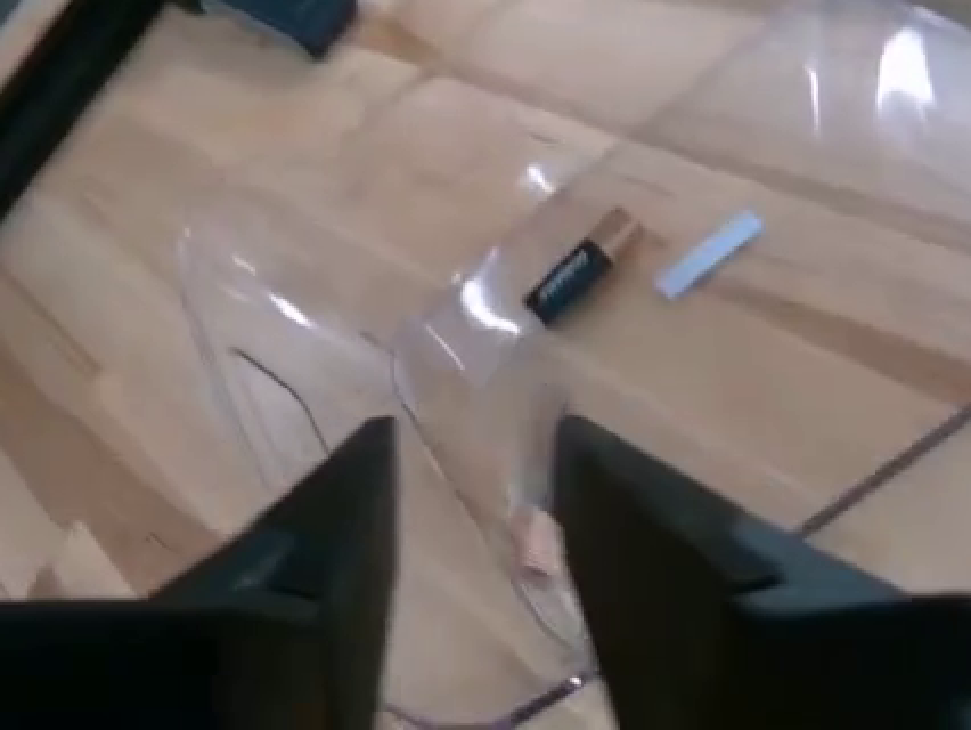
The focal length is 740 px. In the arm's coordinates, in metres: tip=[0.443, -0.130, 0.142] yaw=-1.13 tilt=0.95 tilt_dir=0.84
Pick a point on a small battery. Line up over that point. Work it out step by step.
Small battery: pixel (568, 281)
Spot straight below the gripper: (680, 583)
Gap right in the picture: about -0.021 m
Gap up in the picture: about 0.104 m
Picture right, in the arm's axes = (cos(yaw), sin(yaw)) = (cos(-1.13), sin(-1.13)) = (0.427, -0.904)
Picture up, in the arm's axes = (-sin(yaw), cos(yaw)) = (0.904, 0.427)
Move = gap right * picture right + gap up * picture up = -0.021 * (0.427, -0.904) + 0.104 * (0.904, 0.427) = (0.085, 0.063) m
Target = tip + move = (0.443, -0.130) + (0.085, 0.063) = (0.528, -0.067) m
Length of the move = sqrt(0.085^2 + 0.063^2) = 0.106 m
Lined up already (within 0.02 m)? 0.106 >= 0.02, so no
